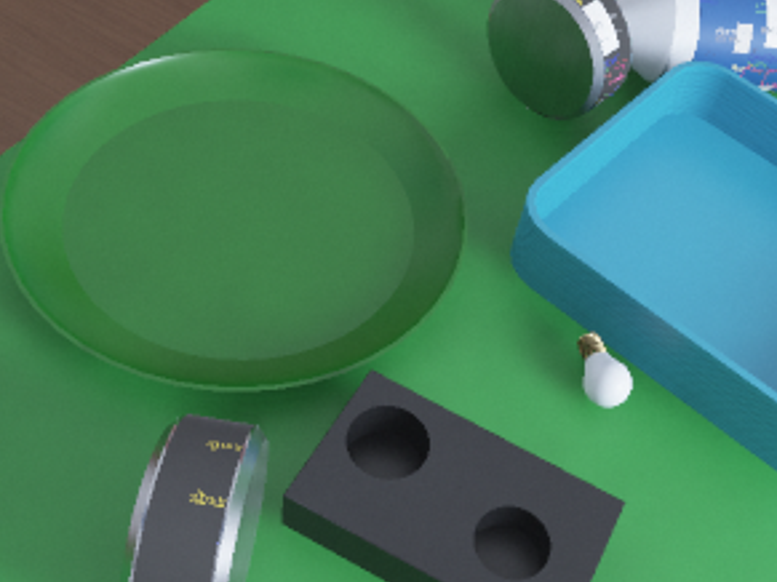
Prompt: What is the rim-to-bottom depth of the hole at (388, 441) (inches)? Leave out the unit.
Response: 0.9

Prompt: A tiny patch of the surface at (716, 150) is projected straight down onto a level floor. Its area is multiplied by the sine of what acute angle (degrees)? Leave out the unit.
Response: 90

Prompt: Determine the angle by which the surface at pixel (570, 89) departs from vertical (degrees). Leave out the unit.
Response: 0

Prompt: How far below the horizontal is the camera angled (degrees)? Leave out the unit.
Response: 52

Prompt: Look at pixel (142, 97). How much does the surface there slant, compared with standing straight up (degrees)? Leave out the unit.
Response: 63

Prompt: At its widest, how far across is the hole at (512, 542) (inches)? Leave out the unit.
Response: 1.3

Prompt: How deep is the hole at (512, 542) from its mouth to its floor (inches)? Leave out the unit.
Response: 0.7

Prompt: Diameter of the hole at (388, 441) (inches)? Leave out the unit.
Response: 1.4

